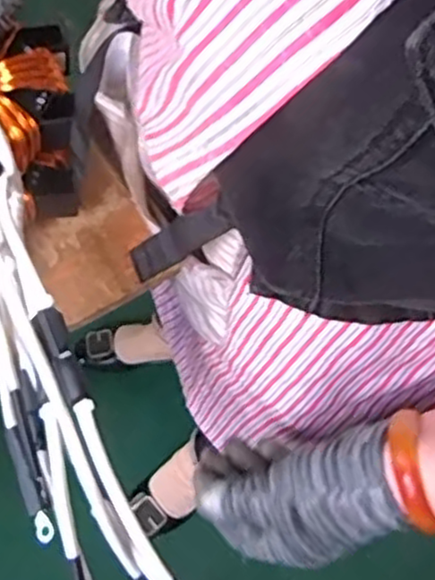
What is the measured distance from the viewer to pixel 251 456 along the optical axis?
0.487 metres

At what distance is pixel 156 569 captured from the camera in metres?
0.457

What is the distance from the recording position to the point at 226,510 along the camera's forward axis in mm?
437

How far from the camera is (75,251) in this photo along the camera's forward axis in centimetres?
56.3

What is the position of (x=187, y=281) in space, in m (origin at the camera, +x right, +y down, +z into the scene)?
(-0.024, -0.008, 0.522)

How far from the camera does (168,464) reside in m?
1.151

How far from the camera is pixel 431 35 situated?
0.172 meters

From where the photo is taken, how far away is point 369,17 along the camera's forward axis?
185 millimetres

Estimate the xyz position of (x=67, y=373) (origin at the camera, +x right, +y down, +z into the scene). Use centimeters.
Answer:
(-9.5, 5.1, 44.0)

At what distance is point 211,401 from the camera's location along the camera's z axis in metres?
0.661

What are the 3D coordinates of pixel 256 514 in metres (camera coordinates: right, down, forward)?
(0.019, 0.126, 0.424)

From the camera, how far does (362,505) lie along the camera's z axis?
0.396 m

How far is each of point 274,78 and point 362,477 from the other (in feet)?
0.826
